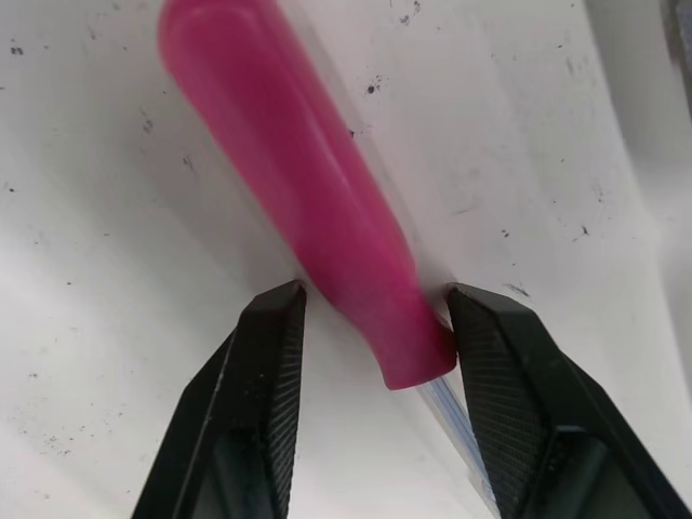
(1) Which object lies further away from the lens, the spot at (369, 403) or the handle at (302, 162)? Don't guess: give "null" if it isn't shown.
Solution: the spot at (369, 403)
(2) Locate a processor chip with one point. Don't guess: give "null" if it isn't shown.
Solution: null
